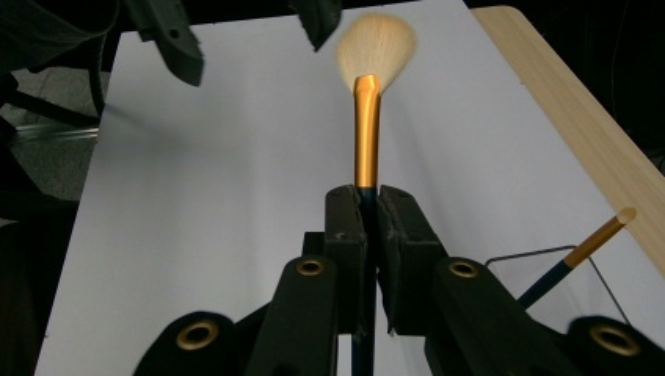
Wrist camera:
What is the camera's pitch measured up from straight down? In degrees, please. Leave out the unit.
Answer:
33
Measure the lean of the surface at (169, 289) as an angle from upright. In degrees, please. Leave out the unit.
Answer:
90
